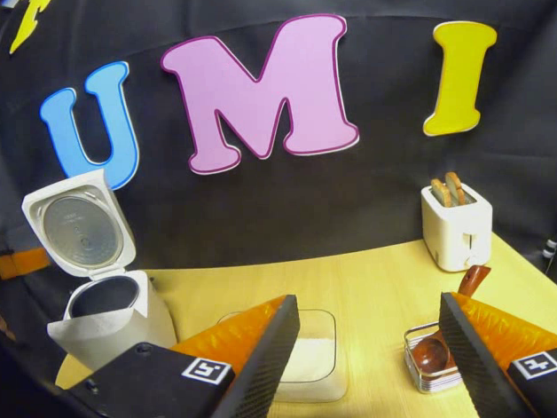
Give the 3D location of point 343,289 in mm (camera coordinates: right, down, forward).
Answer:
(143, 218, 637)

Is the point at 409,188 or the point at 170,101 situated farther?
the point at 409,188

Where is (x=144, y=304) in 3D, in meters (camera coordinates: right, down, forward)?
(-0.259, 0.200, 0.460)

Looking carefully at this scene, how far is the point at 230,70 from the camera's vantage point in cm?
49.8

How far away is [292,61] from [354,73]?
129 mm

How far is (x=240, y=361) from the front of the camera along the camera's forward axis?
0.318ft

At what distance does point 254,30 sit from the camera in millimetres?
453

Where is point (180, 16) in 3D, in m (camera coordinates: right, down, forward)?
(-0.238, -0.417, 0.433)

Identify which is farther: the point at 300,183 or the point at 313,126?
the point at 300,183

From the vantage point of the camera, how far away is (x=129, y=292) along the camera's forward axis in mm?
477

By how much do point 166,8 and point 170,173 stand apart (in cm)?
41.5

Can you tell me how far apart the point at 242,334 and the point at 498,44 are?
29.87 inches

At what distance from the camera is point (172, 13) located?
42.9 centimetres

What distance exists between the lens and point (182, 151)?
60.0 cm

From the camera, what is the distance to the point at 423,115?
1.768 ft

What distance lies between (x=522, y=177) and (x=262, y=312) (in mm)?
793

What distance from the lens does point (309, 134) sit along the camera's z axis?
56.9 cm

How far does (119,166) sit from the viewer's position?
59.9 cm

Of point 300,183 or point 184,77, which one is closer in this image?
point 184,77

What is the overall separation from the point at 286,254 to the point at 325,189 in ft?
0.798

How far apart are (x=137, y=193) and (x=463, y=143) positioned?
2.749 feet
